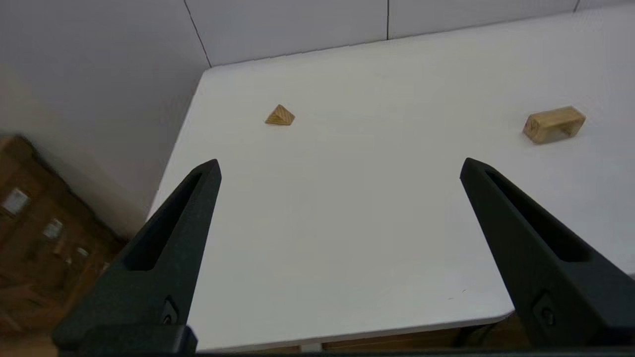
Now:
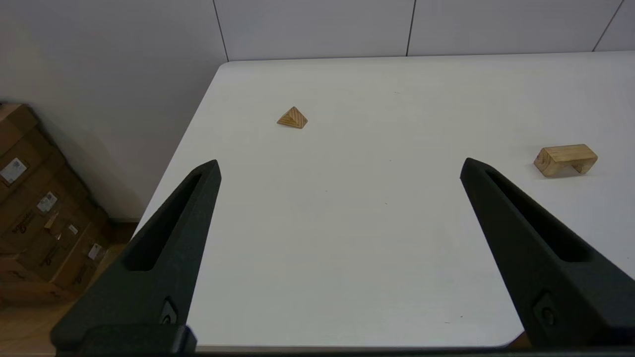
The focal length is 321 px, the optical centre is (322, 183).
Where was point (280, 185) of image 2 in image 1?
[274, 184]
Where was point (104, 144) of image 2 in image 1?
[101, 164]
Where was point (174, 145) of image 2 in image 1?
[170, 156]
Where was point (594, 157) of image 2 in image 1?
[582, 118]
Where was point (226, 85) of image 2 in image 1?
[212, 91]
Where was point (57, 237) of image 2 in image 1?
[68, 261]
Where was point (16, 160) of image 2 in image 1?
[16, 191]
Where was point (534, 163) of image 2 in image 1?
[523, 132]
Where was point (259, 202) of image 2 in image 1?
[255, 203]
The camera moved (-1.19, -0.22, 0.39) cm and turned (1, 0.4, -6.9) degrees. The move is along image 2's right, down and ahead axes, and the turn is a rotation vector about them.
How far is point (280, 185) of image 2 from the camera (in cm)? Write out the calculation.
Same point in image 1: (274, 184)
Lens distortion: small
Corrected for the turn = (274, 184) rotated by (-1, -0.4, 6.9) degrees = (272, 184)
Parallax in x = 272 - 280 = -8 px, too small to triangulate
Depth by eye ≈ 44.0 cm
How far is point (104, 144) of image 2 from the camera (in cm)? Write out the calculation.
Same point in image 1: (101, 164)
Lens distortion: small
Corrected for the turn = (101, 164) rotated by (-1, -0.4, 6.9) degrees = (102, 143)
Parallax in x = 102 - 104 = -2 px, too small to triangulate
Depth by eye ≈ 93.5 cm
